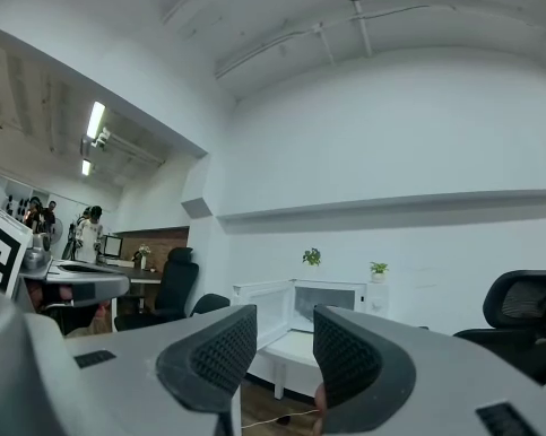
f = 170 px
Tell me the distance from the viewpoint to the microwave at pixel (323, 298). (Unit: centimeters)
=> 94.4
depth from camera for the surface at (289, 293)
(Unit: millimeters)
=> 743
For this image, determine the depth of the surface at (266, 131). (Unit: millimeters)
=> 1604
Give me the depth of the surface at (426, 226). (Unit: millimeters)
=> 837
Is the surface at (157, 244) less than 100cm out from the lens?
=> No.
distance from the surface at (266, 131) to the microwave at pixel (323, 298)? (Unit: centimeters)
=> 155.9
